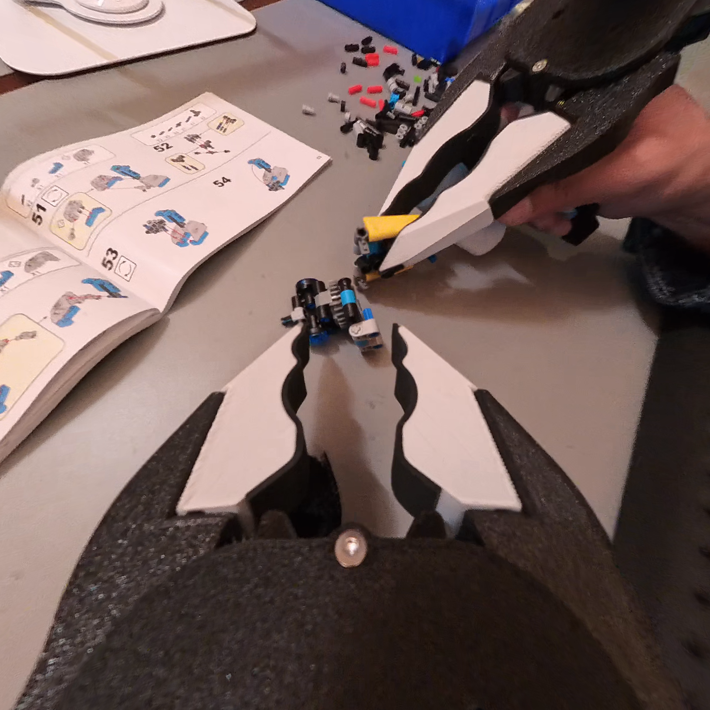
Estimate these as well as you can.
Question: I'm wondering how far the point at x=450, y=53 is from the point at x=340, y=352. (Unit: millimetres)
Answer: 385 mm

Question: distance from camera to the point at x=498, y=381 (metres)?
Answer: 0.190 m

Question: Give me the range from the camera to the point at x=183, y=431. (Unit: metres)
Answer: 0.078 m

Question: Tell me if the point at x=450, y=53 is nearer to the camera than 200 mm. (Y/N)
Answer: N

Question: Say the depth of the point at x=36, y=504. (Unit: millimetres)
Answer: 130 mm

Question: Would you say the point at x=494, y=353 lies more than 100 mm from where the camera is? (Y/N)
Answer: Y

